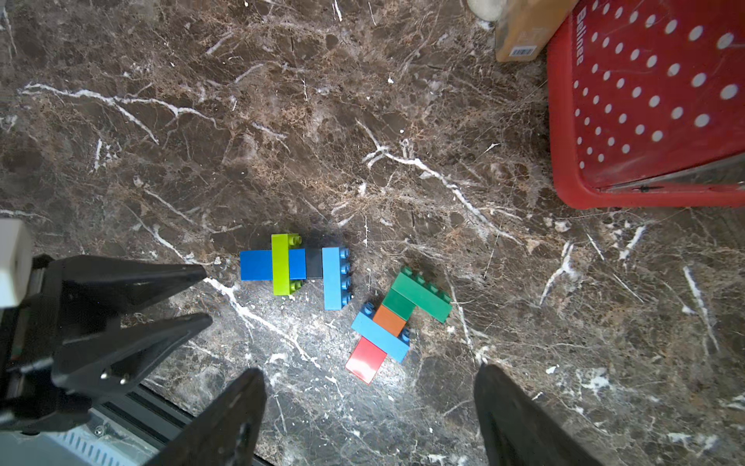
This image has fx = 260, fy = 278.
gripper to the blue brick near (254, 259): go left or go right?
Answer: Left
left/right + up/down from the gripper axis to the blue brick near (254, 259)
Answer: 5.3 inches left, then 2.8 inches down
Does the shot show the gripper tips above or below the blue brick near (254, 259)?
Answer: Below
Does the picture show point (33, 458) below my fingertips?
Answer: Yes
